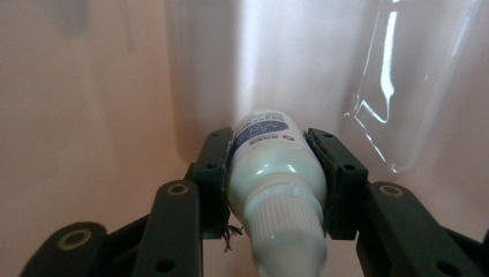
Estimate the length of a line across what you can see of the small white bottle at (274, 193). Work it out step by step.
True span ~ 3.0 cm
Endpoints: (227, 193), (325, 193)
Apparent span = 325 - 227 = 98 px
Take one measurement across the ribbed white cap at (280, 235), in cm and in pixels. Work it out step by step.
True span ~ 1.8 cm
Endpoints: (249, 235), (323, 235)
Apparent span = 323 - 249 = 74 px
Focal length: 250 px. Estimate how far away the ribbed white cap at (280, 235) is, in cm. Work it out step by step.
Distance from the camera = focal length * true span / apparent span = 250 * 1.8 / 74 = 6.1 cm
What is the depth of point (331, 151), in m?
0.084
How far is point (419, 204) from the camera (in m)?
0.064
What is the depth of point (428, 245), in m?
0.051
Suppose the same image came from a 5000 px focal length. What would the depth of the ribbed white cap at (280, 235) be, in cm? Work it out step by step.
Distance from the camera = focal length * true span / apparent span = 5000 * 1.8 / 74 = 121.6 cm
